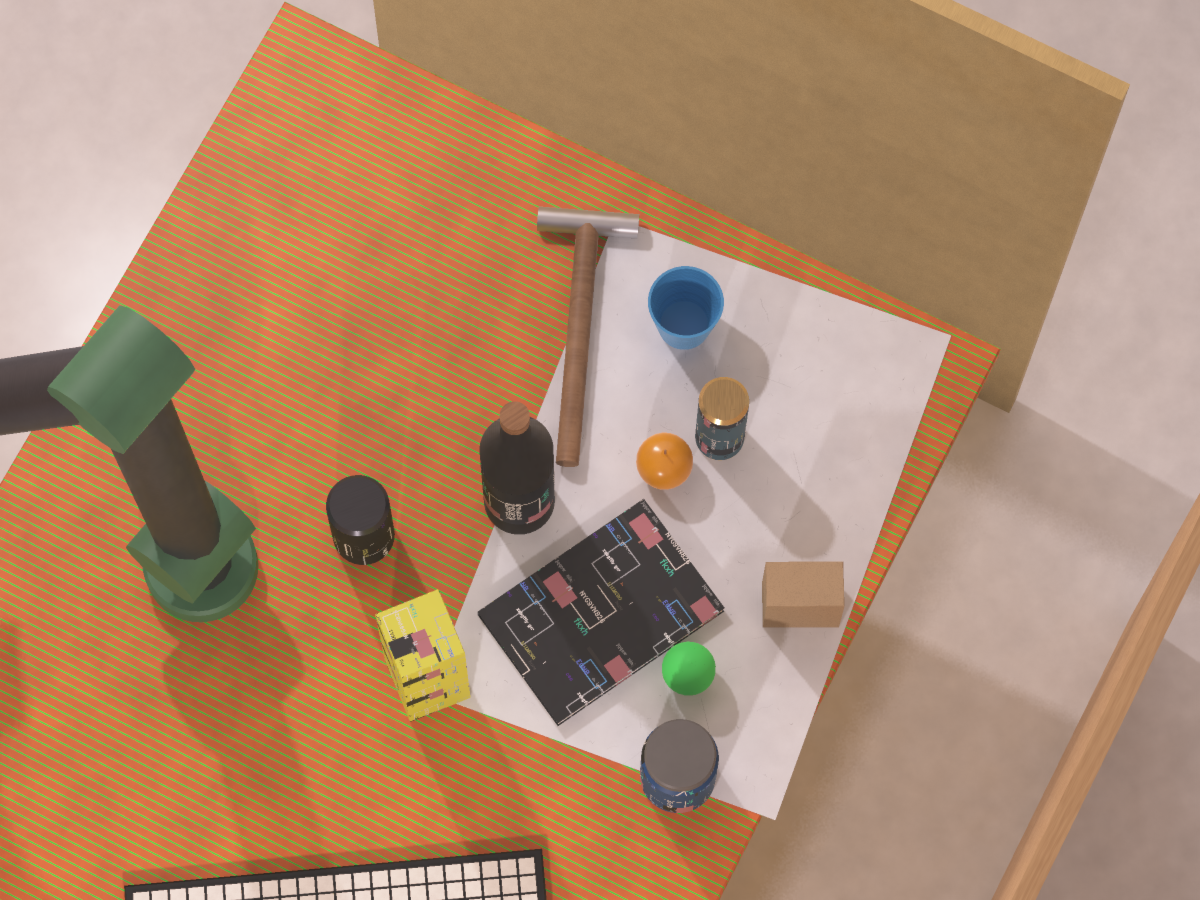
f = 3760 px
Prompt: What distance separates the hammer at [580, 310] from the camera? Reply in plain English.
Response: 4.06 metres from the camera.

Prompt: Which one is closer to the lens, the spot at pixel [743, 861] or the book at [600, 612], in this image? Reply in plain English.
Response: Closer: the book at [600, 612]

Prompt: From where this photo was taken, how far away is the can at [721, 418]? Reply in plain English.
Response: 3.91 metres or so.

Prompt: Estimate the distance between the camera and the spot at pixel [610, 586]. Reply in plain English.
Response: Its depth is about 3.98 metres.

Prompt: Say whether the spot at pixel [279, 559] sits closer to the lens than the spot at pixel [975, 475] does. Yes or no?
Response: yes

